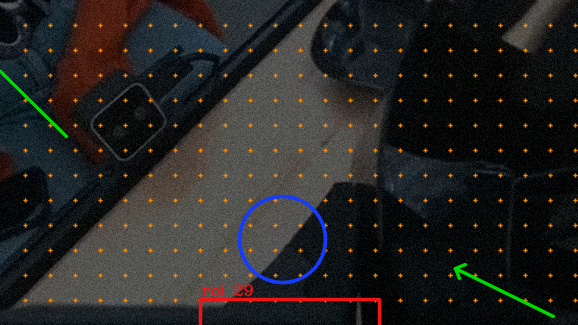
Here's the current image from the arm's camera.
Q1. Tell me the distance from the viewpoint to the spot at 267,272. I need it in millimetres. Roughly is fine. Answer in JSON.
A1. {"estimate_mm": 69}

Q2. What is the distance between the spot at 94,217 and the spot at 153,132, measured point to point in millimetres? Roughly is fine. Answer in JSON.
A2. {"estimate_mm": 67}

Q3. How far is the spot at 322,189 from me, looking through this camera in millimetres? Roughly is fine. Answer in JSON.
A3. {"estimate_mm": 300}

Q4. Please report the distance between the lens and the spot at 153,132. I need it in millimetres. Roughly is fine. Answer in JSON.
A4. {"estimate_mm": 339}

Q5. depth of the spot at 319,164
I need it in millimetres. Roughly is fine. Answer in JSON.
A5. {"estimate_mm": 311}

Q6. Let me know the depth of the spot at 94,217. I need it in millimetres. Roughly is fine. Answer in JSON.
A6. {"estimate_mm": 333}

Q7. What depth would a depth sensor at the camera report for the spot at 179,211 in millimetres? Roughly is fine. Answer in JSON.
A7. {"estimate_mm": 318}

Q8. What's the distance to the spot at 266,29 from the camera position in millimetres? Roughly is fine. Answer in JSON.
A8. {"estimate_mm": 395}

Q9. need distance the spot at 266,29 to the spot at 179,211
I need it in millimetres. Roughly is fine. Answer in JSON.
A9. {"estimate_mm": 166}

